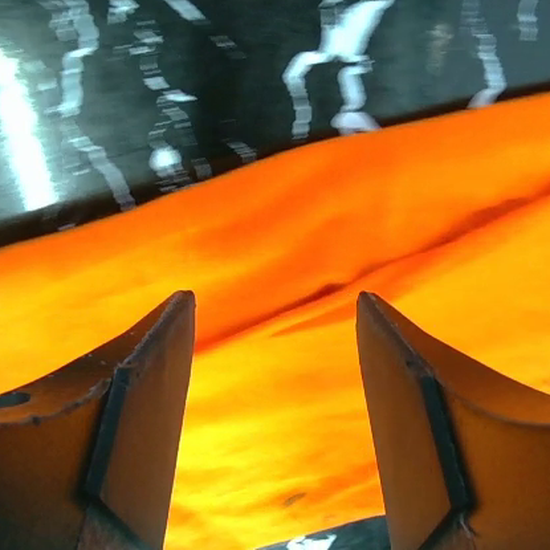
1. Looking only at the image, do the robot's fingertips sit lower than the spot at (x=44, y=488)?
No.
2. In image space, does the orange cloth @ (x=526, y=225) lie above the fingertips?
Yes.
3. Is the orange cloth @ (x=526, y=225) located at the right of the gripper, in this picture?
Yes
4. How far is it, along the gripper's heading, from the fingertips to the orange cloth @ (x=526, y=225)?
0.039 meters ahead.
